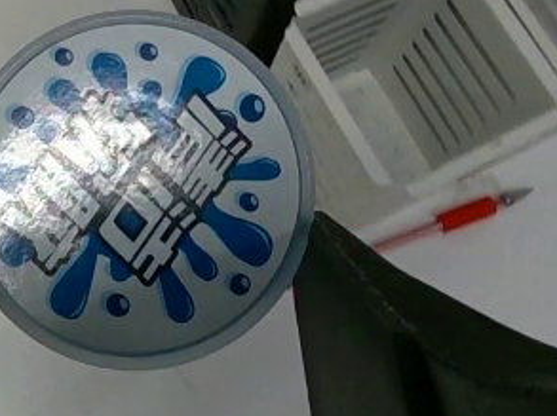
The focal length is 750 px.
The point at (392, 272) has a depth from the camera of 111 millimeters.
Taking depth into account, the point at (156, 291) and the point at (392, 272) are 41 millimeters apart.
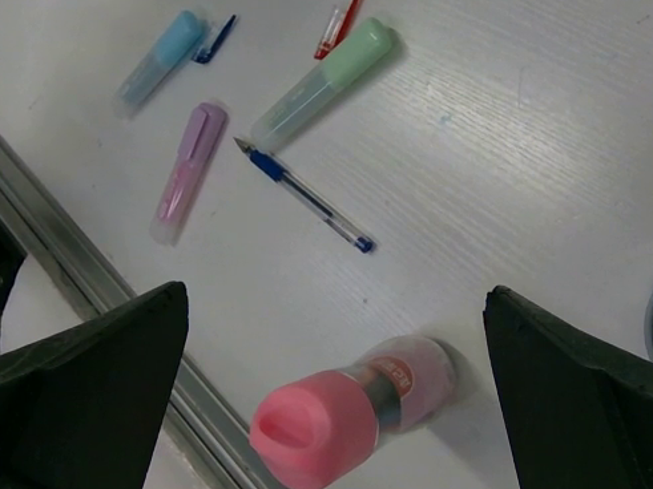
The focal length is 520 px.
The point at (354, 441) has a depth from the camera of 202 millimeters.
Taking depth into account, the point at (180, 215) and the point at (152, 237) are 40 millimeters apart.
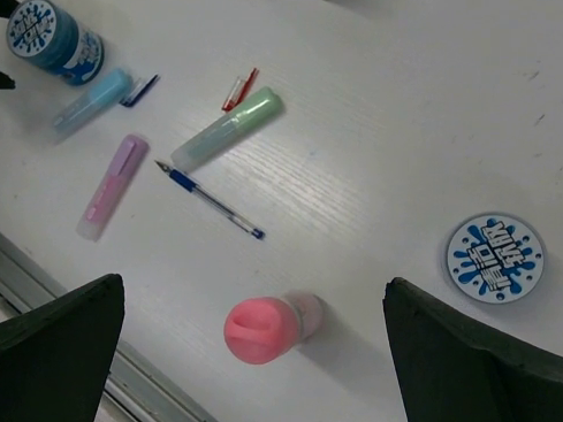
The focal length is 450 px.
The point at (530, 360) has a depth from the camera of 79 millimeters.
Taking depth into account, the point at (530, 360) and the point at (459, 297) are 306 millimeters apart.
